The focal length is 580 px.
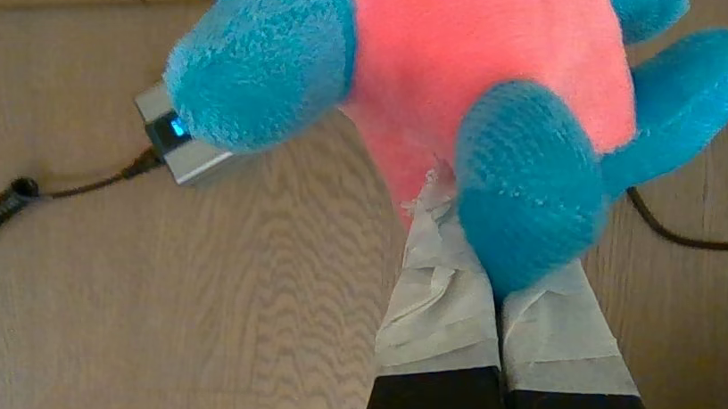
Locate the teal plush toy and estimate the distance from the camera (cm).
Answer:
(479, 33), 11.9 cm

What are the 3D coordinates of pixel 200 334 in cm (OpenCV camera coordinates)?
(-17.1, 13.8, 63.8)

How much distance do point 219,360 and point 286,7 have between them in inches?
22.44

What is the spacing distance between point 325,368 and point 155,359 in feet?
0.602

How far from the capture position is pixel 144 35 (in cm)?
65.3

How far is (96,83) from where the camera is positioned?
0.661 meters

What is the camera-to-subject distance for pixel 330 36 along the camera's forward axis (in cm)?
12.6

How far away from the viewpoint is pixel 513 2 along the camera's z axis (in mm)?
119

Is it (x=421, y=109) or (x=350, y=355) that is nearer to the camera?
(x=421, y=109)

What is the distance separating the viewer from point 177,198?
2.114 feet

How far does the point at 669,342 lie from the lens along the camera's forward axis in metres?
0.559

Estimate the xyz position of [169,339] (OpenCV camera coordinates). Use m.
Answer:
(-0.204, 0.143, 0.644)

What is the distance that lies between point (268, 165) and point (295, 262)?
106 millimetres

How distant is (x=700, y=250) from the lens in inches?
21.89

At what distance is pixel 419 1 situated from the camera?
0.124m

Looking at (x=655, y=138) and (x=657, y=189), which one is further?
(x=657, y=189)

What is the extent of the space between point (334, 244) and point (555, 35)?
1.670 ft
